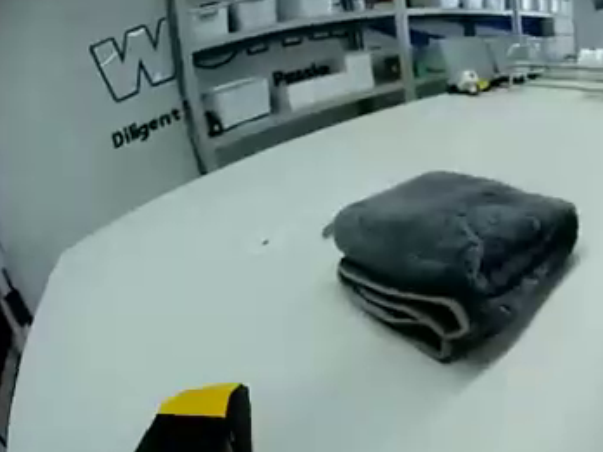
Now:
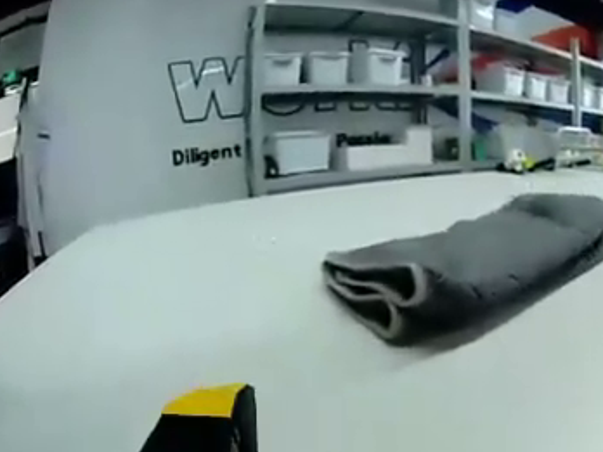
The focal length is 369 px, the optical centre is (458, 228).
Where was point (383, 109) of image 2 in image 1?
[317, 40]
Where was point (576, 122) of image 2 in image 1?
[516, 26]
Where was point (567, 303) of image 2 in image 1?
[576, 281]
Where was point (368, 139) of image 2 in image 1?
[306, 73]
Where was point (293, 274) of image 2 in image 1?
[304, 283]
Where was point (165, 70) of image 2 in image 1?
[88, 53]
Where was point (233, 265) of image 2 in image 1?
[234, 283]
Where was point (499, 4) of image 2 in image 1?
out of view
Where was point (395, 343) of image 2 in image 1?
[446, 357]
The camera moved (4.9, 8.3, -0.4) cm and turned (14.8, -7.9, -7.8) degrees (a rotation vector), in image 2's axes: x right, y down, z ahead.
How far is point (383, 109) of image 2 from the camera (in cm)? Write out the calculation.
Same point in image 1: (317, 40)
Lens distortion: too large to triangulate
Depth ≈ 294.7 cm
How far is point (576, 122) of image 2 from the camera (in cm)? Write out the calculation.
Same point in image 1: (516, 26)
Lens distortion: too large to triangulate
Depth ≈ 358.3 cm
